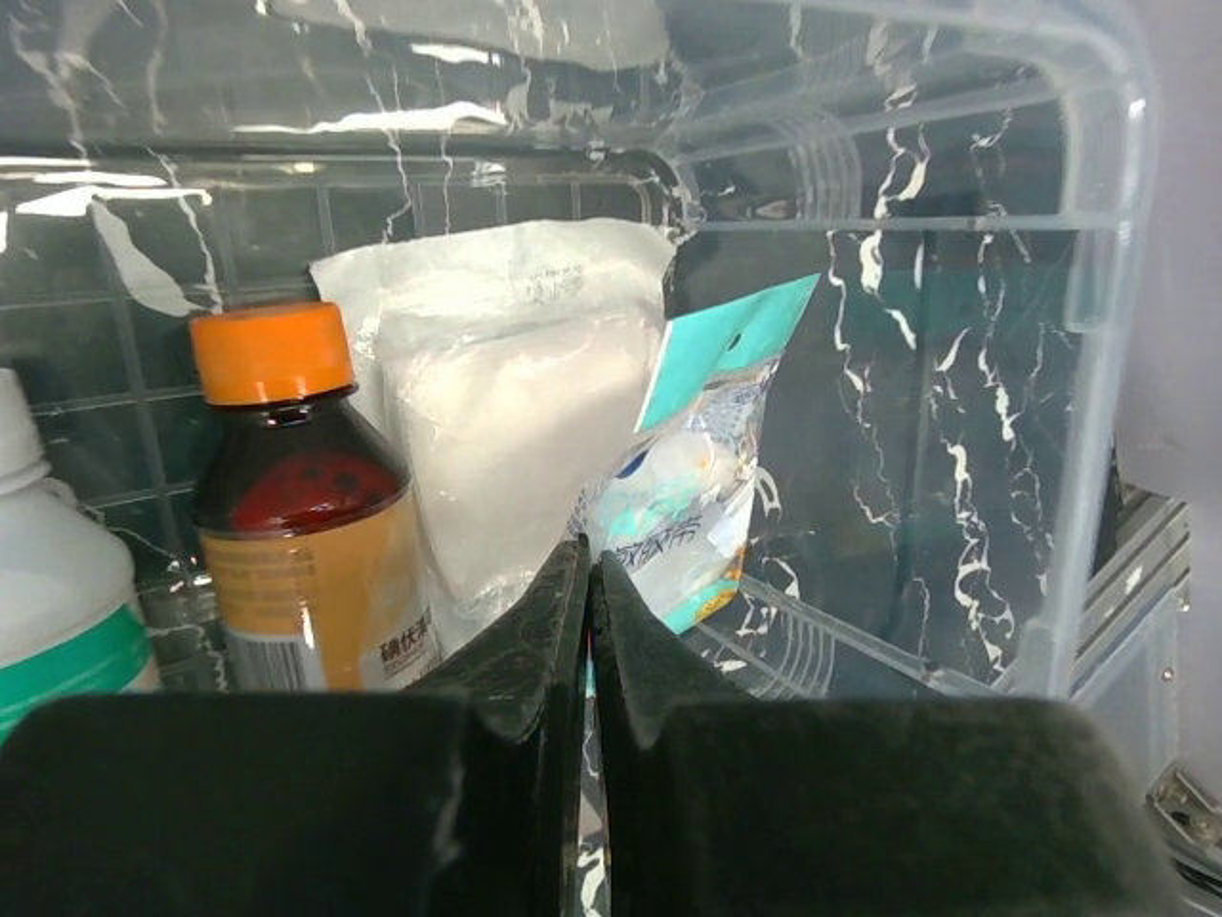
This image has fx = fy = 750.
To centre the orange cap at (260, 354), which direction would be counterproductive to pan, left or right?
right
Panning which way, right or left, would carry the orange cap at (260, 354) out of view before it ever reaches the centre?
right
